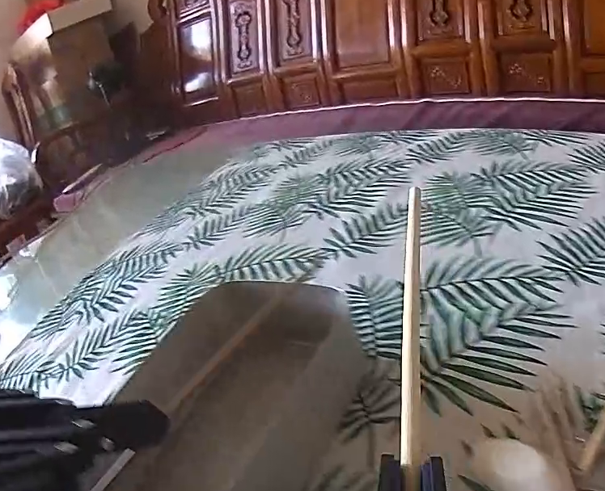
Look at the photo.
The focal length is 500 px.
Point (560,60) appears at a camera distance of 107 centimetres.
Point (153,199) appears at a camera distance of 81 centimetres.
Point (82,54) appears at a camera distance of 187 centimetres.
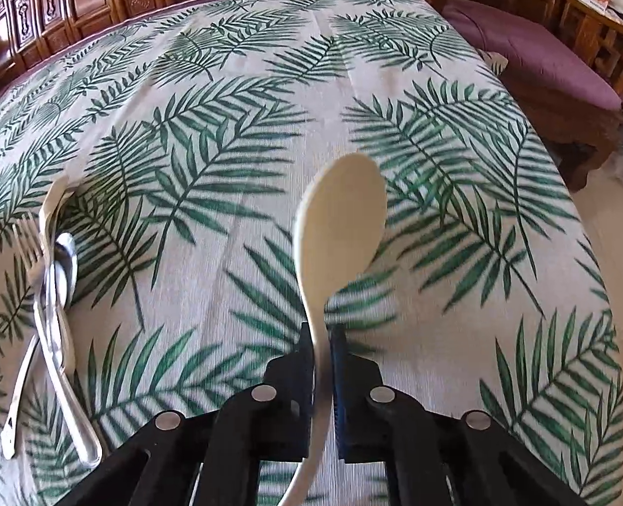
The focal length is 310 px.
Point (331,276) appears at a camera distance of 12 centimetres.
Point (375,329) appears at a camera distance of 13 centimetres.
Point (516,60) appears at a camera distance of 46 centimetres.
